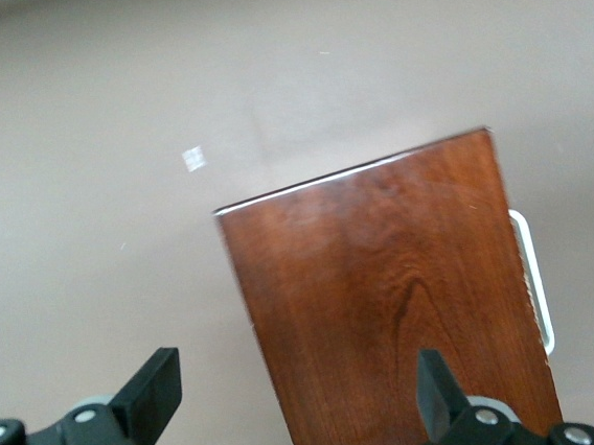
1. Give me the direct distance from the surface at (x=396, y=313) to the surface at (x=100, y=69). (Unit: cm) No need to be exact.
That's roughly 51 centimetres.
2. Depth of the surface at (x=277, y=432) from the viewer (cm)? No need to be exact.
61 centimetres from the camera.
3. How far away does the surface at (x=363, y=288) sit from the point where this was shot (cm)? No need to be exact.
Its depth is about 37 centimetres.
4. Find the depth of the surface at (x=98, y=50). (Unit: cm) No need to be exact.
It's roughly 56 centimetres from the lens.
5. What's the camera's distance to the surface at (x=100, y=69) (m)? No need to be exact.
I'd estimate 0.56 metres.
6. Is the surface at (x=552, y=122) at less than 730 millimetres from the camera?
yep
